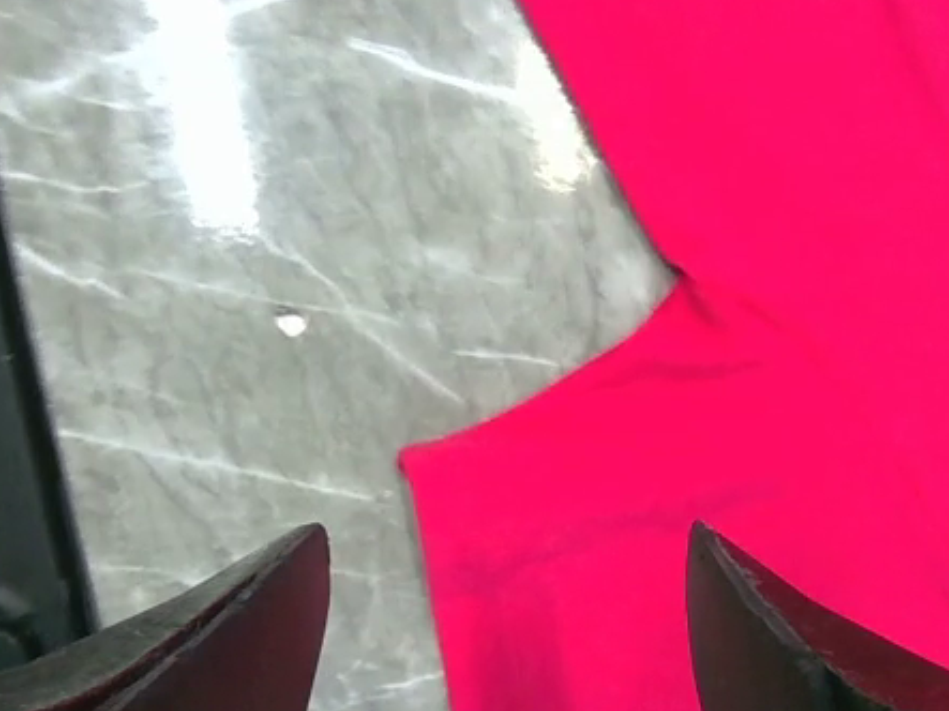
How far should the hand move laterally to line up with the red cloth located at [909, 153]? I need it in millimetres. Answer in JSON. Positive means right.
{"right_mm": 119}
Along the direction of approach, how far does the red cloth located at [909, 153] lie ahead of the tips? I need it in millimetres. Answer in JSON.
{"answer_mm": 152}
